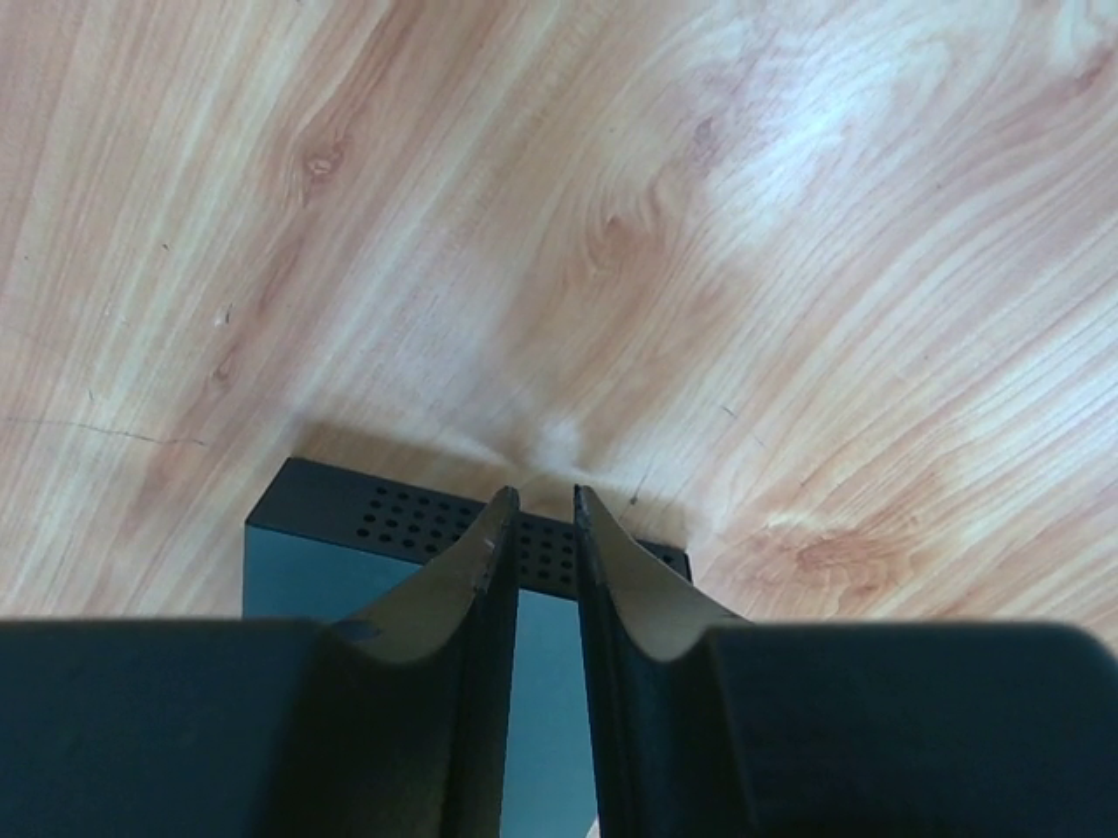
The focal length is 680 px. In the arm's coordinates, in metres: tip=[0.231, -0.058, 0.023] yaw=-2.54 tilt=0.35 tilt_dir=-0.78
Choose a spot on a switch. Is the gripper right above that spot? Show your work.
Switch: pixel (393, 519)
Spot straight below the gripper: (550, 478)
Offset right in the image ≈ -0.034 m
Offset up in the image ≈ -0.003 m
Image right, in the arm's axes = (cos(yaw), sin(yaw)) = (cos(-2.54), sin(-2.54)) = (-0.824, -0.566)
Image up, in the arm's axes = (-sin(yaw), cos(yaw)) = (0.566, -0.824)
Move = offset right · image right + offset up · image up = -0.034 · (-0.824, -0.566) + (-0.003) · (0.566, -0.824) = (0.026, 0.022) m
Goal = tip + move = (0.231, -0.058) + (0.026, 0.022) = (0.257, -0.036) m
Distance to move = √(0.026² + 0.022²) = 0.034 m
Lined up (within 0.02 m)? 0.034 ≥ 0.02, so no
